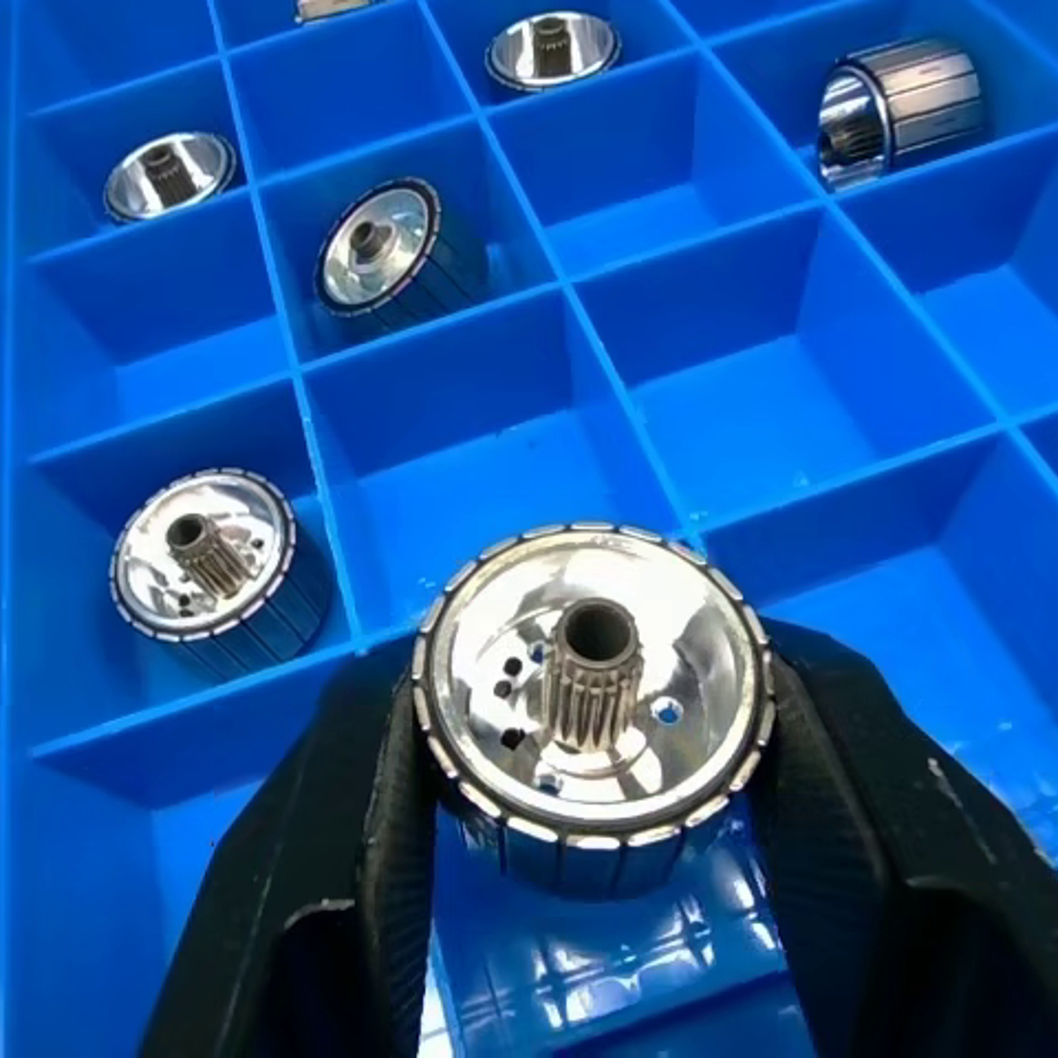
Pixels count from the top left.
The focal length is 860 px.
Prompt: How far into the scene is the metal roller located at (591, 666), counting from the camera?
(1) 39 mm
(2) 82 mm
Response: 2

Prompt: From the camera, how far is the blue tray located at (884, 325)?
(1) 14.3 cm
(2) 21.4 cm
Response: 1

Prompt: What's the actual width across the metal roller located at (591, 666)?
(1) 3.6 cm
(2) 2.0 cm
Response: 1

